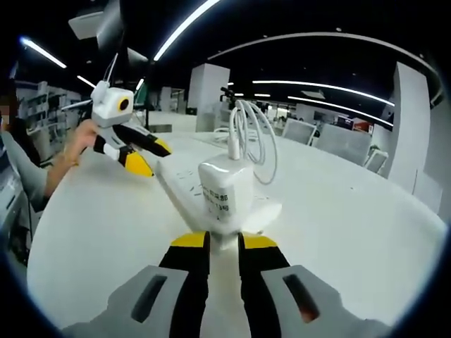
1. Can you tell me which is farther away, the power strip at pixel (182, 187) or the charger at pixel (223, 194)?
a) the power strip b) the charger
a) the power strip
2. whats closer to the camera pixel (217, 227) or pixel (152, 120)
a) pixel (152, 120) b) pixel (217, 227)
b) pixel (217, 227)
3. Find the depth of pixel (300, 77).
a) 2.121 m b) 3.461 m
b) 3.461 m
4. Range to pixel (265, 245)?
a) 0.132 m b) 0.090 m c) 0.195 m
b) 0.090 m
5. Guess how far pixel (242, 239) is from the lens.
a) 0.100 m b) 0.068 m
a) 0.100 m
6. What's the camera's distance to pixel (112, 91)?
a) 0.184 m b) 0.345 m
a) 0.184 m
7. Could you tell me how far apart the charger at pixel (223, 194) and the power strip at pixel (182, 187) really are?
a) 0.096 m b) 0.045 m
a) 0.096 m
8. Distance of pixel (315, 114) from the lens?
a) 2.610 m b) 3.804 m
b) 3.804 m
